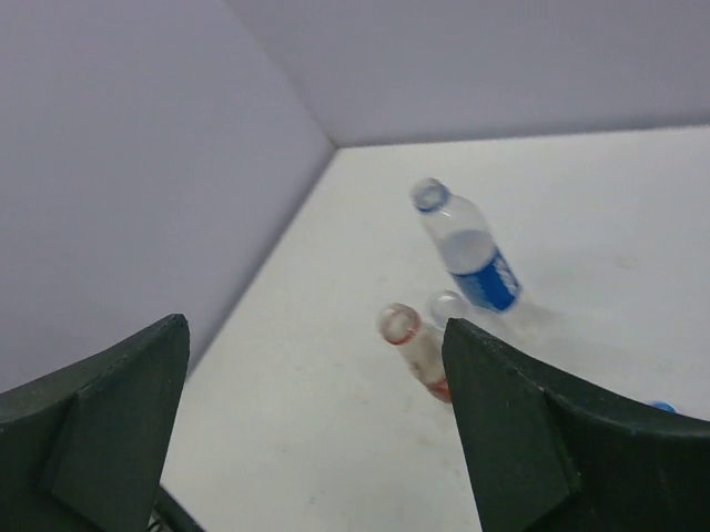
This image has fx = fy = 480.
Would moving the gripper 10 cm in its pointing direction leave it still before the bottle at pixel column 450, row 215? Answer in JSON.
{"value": true}
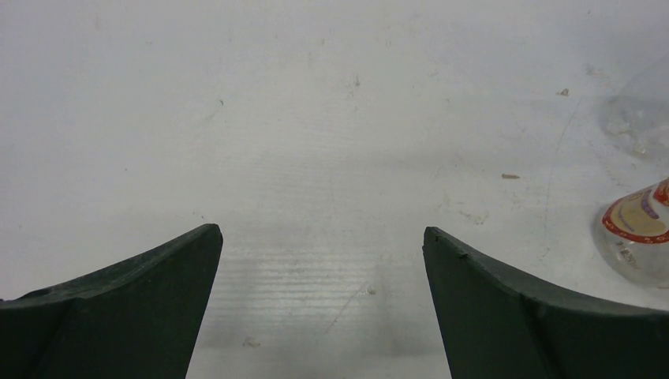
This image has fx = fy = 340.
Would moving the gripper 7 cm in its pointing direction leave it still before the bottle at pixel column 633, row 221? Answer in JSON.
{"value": false}
